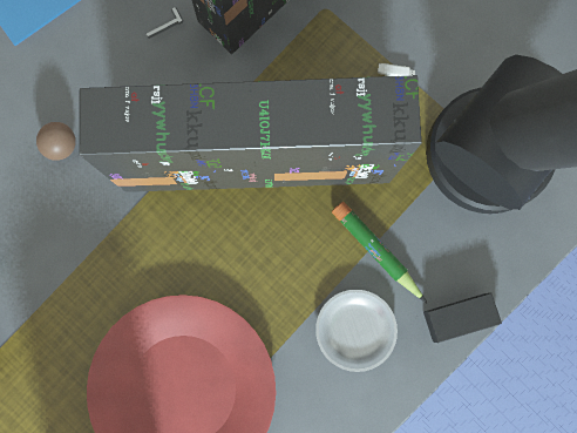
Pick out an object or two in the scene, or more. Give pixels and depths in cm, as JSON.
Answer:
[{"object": "plug", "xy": [394, 70], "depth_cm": 89.8}, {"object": "box", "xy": [251, 133], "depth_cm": 68.5}]

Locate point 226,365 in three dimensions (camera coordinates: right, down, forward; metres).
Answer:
(-0.065, 0.157, 0.861)

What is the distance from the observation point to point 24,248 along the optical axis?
87.9cm

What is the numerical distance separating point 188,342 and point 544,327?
114.5 cm

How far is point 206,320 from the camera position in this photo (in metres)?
0.86

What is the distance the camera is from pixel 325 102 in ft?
2.26

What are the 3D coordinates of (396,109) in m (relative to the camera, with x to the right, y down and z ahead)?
(0.091, -0.090, 0.688)

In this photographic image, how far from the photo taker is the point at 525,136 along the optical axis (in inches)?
27.01

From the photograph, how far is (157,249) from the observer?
0.88 meters

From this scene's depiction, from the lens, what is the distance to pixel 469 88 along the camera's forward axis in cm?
90.5

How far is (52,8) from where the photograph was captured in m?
0.91

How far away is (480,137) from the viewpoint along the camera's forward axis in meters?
0.75
